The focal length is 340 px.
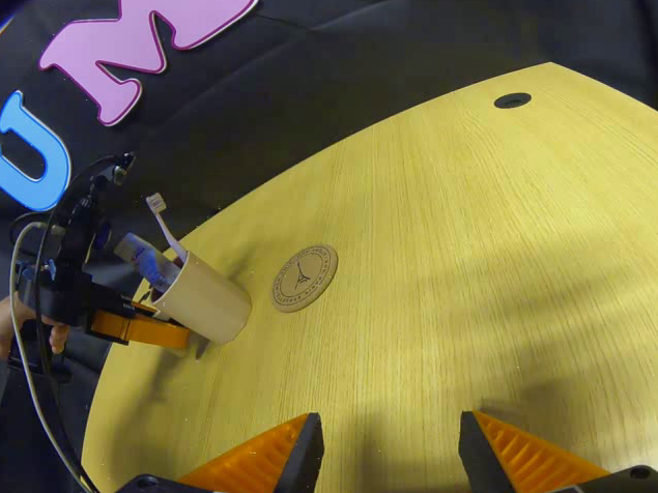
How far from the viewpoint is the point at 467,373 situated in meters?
0.18

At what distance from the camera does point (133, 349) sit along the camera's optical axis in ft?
1.85

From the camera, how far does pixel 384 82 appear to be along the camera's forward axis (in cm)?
48.7

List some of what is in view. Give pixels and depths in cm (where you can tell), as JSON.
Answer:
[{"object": "toothbrush", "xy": [156, 208]}, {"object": "counter", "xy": [590, 256], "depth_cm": 17.1}, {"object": "coaster", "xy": [305, 278], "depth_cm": 35.0}, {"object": "cup", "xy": [211, 302], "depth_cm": 34.3}]

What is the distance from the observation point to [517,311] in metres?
0.18

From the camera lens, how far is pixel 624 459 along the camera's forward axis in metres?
0.08

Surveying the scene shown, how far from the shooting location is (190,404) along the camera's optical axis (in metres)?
0.33

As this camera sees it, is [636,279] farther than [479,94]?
No

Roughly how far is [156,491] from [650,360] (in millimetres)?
227

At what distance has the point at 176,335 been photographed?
0.35 meters

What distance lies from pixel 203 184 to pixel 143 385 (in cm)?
45.4

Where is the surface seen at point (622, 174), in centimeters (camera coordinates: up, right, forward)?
(7.7, 23.5, 19.0)

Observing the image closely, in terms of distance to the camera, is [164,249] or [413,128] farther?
[164,249]

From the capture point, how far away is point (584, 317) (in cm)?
14.9

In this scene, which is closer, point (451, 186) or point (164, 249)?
point (451, 186)

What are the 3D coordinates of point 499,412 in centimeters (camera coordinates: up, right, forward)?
(-10.4, 9.2, 14.5)

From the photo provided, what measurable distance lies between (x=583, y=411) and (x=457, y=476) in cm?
8.1

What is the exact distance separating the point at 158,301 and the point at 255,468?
0.887 feet
